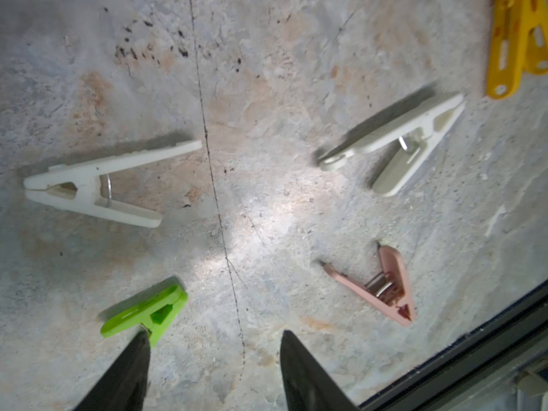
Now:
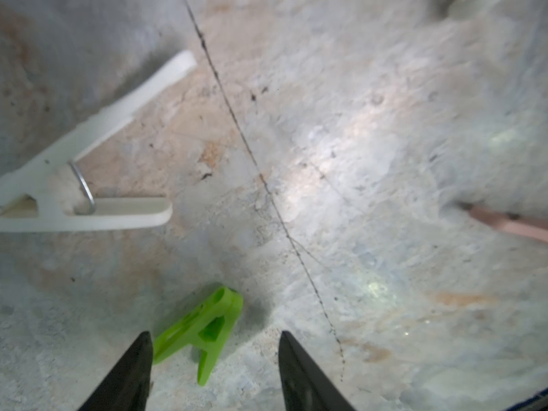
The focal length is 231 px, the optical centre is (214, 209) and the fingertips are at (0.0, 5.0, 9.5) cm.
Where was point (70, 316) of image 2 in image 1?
[43, 285]
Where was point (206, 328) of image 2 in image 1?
[157, 312]
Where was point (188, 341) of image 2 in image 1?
[139, 321]
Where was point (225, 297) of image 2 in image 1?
[176, 291]
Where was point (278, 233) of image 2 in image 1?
[221, 254]
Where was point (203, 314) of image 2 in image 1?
[157, 301]
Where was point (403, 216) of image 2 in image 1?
[292, 261]
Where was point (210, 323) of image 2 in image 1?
[161, 308]
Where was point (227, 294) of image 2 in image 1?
[178, 290]
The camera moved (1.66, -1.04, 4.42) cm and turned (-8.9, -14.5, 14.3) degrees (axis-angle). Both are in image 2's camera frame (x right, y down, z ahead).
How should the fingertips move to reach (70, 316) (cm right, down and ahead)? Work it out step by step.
In image 1: (43, 285)
Lens distortion: small
With the camera's turn undone = (43, 285) rotated by (8.9, 14.5, -14.3) degrees = (140, 267)
Shift in x = 140 - 70 = 70 px
Pixels from centre = 140 - 214 = -74 px
Depth = (focal length * move right - pixels from centre * move ahead) / shift = (231 * 1.66 - (-74) * 4.42) / 70 = (383.46 - (-327.08)) / 70 = 710.54 / 70 = 10.2 cm
Right of the camera ≈ -6.4 cm
Down from the camera ≈ 4.4 cm
Offset = (right, down, depth) - fingertips = (-6.4, 4.4, 10.2) - (0.0, 5.0, 9.5) = (-6.4, -0.6, 0.7) cm
Between the fingers? no
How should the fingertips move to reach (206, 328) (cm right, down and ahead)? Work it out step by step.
In image 1: (157, 312)
Lens distortion: small
With the camera's turn undone = (157, 312) rotated by (8.9, 14.5, -14.3) degrees = (238, 273)
Shift in y = 273 - 328 = -55 px
Pixels from centre = 273 - 209 = 64 px
Depth = (focal length * move down - pixels from centre * move ahead) / shift = (231 * (-1.04) - 64 * 4.42) / (-55) = (-240.24 - 282.88) / (-55) = -523.12 / (-55) = 9.5 cm
Right of the camera ≈ -0.3 cm
Down from the camera ≈ 4.6 cm
Offset = (right, down, depth) - fingertips = (-0.3, 4.6, 9.5) - (0.0, 5.0, 9.5) = (-0.3, -0.4, 0.0) cm
Between the fingers? yes
